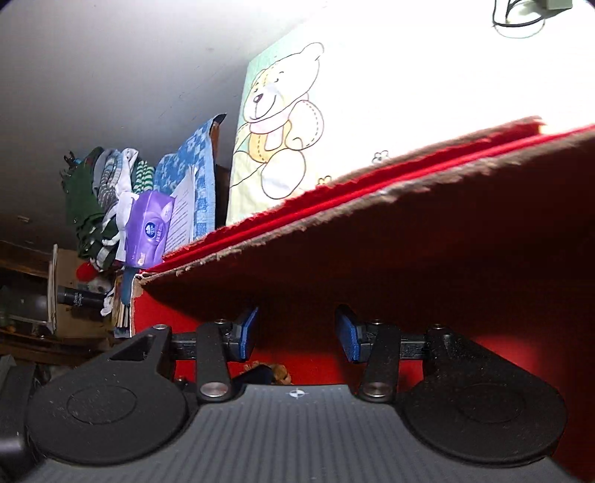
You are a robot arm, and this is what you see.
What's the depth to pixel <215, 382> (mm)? It's roughly 60 millimetres from the lens.
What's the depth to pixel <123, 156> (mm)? It's roughly 546 millimetres from the lens.
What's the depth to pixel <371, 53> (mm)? It's roughly 256 millimetres from the lens.
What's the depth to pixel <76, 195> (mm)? It's roughly 474 millimetres from the lens.
